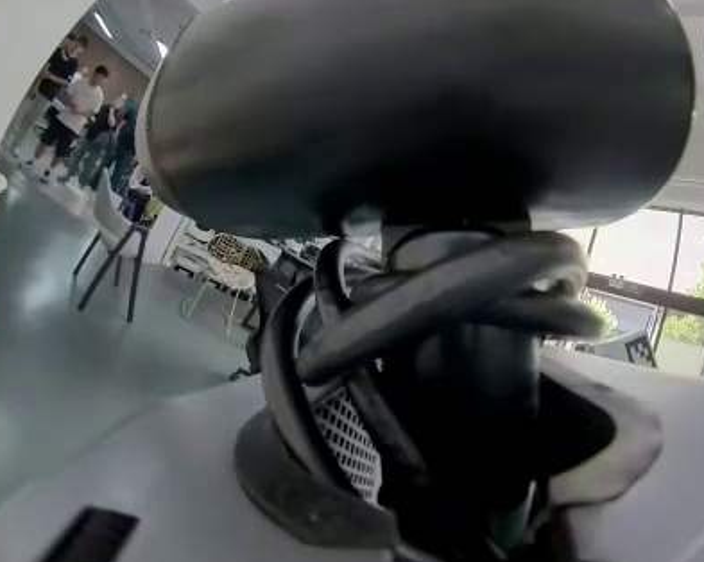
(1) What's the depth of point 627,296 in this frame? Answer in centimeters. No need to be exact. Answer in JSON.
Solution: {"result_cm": 329}
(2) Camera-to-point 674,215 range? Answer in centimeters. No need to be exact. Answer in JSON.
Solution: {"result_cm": 264}
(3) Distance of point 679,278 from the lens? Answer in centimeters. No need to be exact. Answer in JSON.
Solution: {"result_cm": 259}
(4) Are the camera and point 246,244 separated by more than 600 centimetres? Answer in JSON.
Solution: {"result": false}
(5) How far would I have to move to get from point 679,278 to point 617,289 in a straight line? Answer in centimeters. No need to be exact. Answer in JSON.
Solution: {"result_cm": 124}
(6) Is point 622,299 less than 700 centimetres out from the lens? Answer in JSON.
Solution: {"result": true}
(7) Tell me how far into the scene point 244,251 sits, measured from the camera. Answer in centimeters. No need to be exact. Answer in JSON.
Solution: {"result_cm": 335}
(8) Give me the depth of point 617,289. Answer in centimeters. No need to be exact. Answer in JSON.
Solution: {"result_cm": 343}
